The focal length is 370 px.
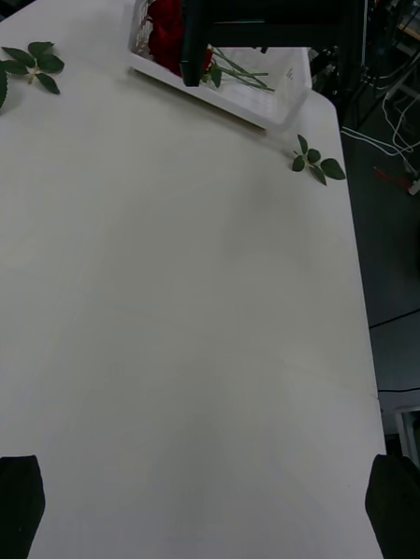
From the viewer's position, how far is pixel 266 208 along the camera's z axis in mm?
623

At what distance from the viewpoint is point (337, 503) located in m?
0.379

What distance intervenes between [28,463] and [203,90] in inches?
29.24

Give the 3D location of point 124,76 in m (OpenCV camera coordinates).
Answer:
(-0.161, -0.385, 0.693)

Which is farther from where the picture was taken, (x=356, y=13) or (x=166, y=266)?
(x=166, y=266)

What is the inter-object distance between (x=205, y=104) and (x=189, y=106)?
0.145 feet

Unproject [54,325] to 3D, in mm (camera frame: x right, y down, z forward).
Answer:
(-158, 47, 371)

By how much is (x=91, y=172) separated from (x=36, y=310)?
0.232m

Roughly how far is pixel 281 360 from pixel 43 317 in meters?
0.279

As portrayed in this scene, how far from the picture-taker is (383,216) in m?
2.326

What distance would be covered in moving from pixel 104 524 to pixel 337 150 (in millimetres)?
851

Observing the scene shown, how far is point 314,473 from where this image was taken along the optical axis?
0.388 meters

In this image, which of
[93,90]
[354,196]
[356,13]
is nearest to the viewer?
[356,13]

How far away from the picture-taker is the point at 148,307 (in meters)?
0.425

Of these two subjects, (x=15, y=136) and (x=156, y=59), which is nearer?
(x=15, y=136)

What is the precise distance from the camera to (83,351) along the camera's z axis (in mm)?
368

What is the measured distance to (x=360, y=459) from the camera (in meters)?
0.420

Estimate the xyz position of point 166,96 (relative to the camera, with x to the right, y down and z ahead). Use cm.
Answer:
(-8.5, -35.2, 70.7)

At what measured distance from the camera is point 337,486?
1.277 feet

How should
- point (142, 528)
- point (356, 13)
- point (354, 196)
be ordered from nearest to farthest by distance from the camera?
point (356, 13) < point (142, 528) < point (354, 196)

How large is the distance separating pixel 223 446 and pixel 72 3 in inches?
35.98

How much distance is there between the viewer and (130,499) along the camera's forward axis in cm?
31.1

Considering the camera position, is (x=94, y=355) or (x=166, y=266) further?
(x=166, y=266)
